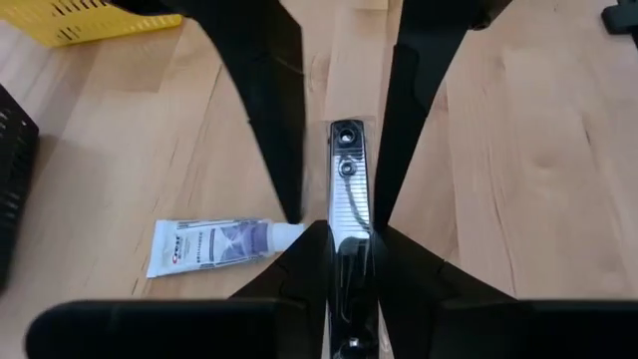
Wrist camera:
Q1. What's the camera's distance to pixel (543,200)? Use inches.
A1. 8.0 in

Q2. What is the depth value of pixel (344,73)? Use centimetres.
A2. 25.9 cm

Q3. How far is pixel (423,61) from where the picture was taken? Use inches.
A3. 3.2 in

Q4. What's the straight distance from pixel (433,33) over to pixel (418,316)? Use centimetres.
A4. 6.6 cm

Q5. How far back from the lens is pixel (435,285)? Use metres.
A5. 0.063 m

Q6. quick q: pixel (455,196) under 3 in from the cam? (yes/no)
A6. no

